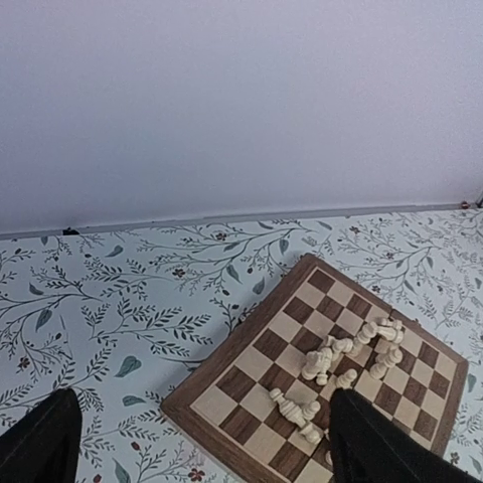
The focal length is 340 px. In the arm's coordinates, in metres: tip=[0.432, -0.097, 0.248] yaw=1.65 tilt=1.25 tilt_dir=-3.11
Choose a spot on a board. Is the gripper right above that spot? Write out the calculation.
Board: pixel (222, 407)
Going straight down, the gripper lands at: (173, 481)
Gap right in the image ≈ 0.044 m
Gap up in the image ≈ 0.072 m
Image right, in the arm's axes = (cos(yaw), sin(yaw)) = (cos(1.65), sin(1.65)) = (-0.079, 0.997)
Image up, in the arm's axes = (-sin(yaw), cos(yaw)) = (-0.997, -0.079)
Move = gap right × image right + gap up × image up = 0.044 × (-0.079, 0.997) + 0.072 × (-0.997, -0.079) = (-0.075, 0.038) m
Goal = tip + move = (0.432, -0.097) + (-0.075, 0.038) = (0.357, -0.059) m
Length of the move = √((-0.075)² + 0.038²) = 0.084 m
Lined up (within 0.02 m)? 0.084 ≥ 0.02, so no
